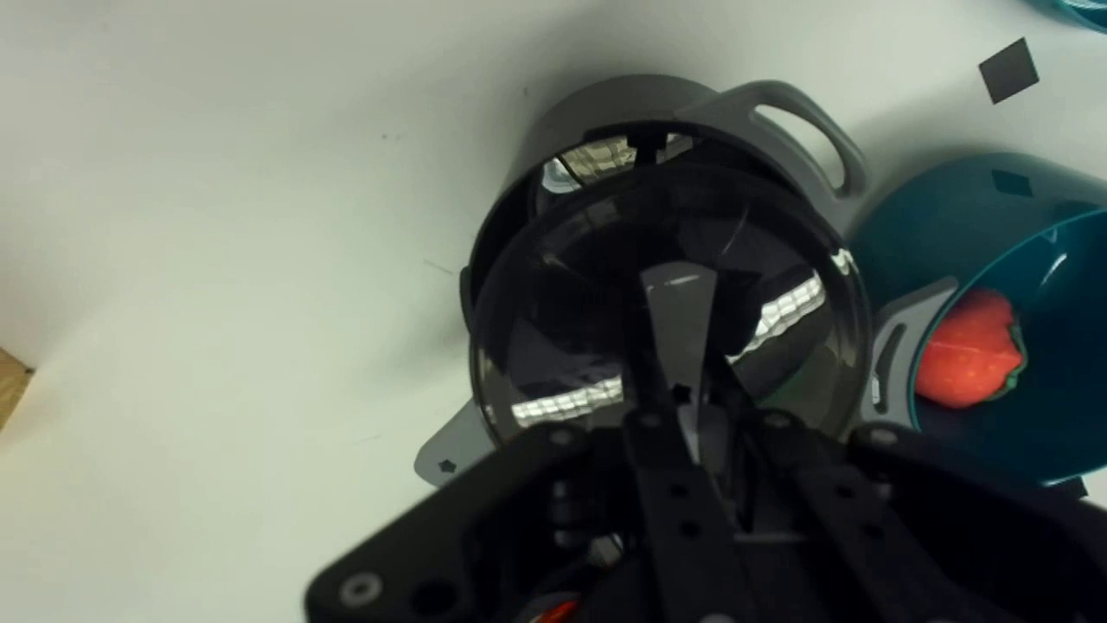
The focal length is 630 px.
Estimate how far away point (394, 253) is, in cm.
28.4
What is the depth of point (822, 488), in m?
0.10
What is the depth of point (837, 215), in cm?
18.0
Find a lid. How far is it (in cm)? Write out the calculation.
Position in the image: (571, 323)
Endpoints: (478, 300), (863, 296)
Span in the image = sqrt((863 - 478)^2 + (300 - 296)^2) = 385 px
Physical span: about 10.9 cm
Depth = focal length * physical span / span in the image = 630 * 10.9 / 385 = 17.8 cm
